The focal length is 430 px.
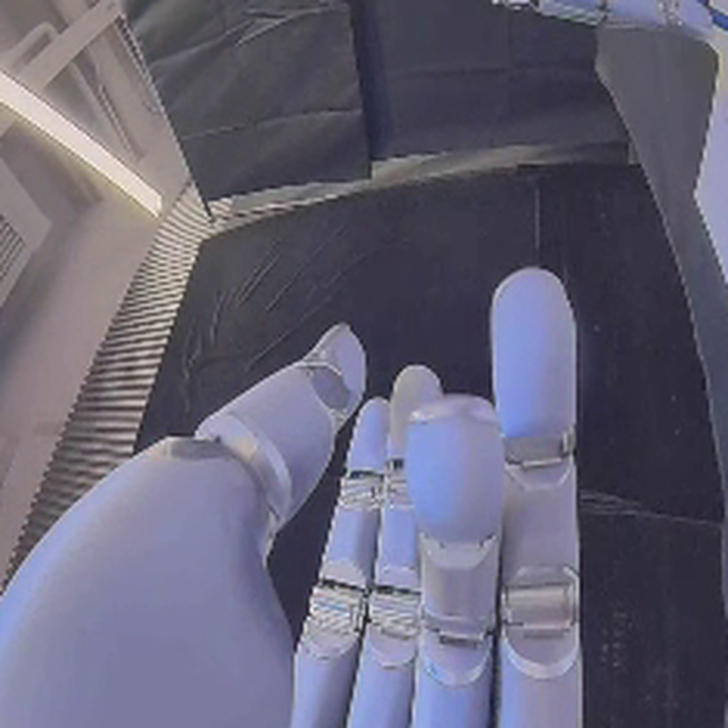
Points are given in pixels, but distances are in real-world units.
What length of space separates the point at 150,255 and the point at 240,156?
0.519 metres

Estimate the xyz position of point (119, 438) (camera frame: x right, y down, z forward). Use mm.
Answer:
(-677, 140, 1026)

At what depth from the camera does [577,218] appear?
1144 millimetres

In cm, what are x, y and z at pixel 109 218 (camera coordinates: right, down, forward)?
(-115.3, -62.6, 175.8)

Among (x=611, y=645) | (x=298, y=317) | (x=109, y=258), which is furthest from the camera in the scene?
(x=109, y=258)

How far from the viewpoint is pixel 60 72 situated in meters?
1.691

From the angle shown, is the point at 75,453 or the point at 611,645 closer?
the point at 611,645

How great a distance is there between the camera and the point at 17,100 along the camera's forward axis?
0.998m

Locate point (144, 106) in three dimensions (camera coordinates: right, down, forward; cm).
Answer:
(-120.4, -131.8, 220.3)

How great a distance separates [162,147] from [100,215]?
2.449ft

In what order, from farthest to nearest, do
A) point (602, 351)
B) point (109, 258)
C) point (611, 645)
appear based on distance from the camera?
point (109, 258)
point (602, 351)
point (611, 645)

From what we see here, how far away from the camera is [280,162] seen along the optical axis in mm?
1392

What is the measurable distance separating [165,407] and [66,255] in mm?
1032

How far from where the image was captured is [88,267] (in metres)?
1.592

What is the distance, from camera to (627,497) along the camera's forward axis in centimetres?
70.4

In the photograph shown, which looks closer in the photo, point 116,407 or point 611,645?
point 611,645

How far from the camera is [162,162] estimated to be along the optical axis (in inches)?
87.56

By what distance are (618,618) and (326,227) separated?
1104 mm

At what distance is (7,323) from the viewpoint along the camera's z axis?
1.264 meters

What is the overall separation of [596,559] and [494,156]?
42.69 inches

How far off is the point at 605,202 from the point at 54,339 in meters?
1.937

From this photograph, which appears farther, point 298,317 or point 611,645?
point 298,317

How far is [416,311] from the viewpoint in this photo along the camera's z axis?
1.036m
